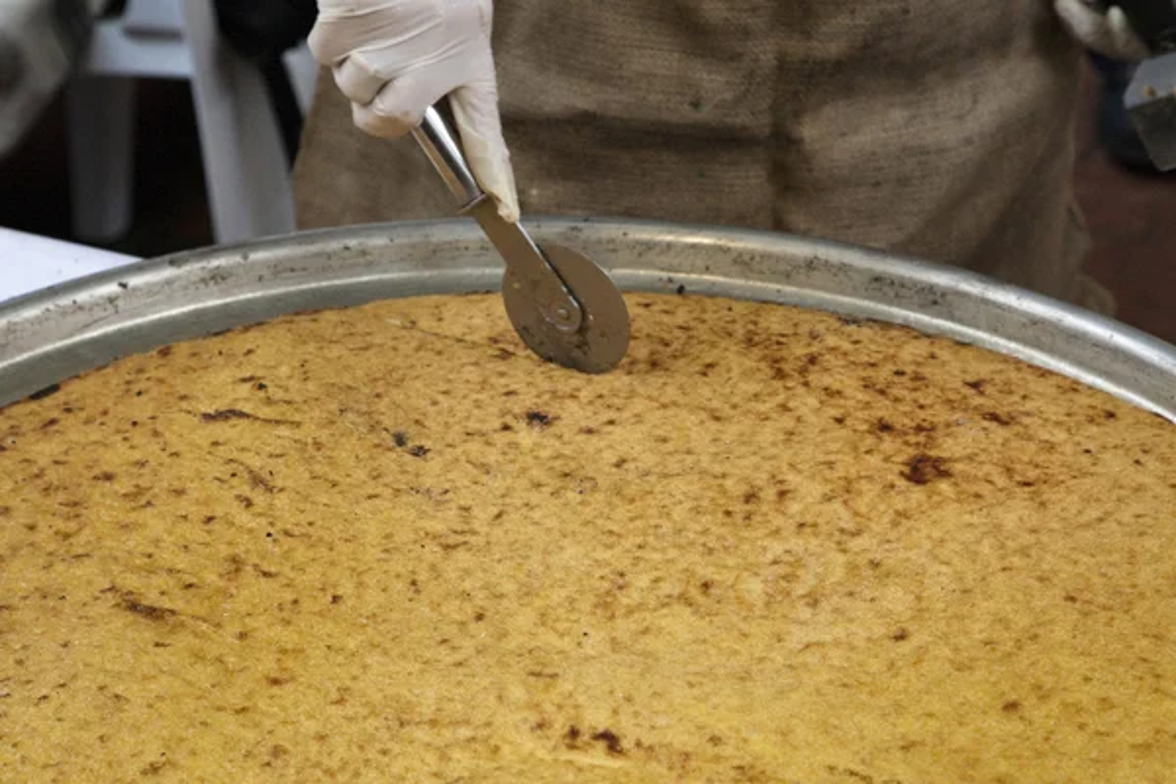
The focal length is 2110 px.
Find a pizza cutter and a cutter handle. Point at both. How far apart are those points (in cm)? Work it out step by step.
Pizza cutter: at (538, 273), depth ≈ 124.0 cm
Cutter handle: at (447, 159), depth ≈ 123.5 cm
Gap across the image ≈ 8.5 cm
Depth gap = 124.0 − 123.5 = 0.5 cm
Distance = √(gap across the image² + depth gap²) = √(8.5² + 0.5²) = 8.5 cm
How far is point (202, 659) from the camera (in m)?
1.07
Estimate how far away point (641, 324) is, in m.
1.31
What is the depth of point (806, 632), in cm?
108.2
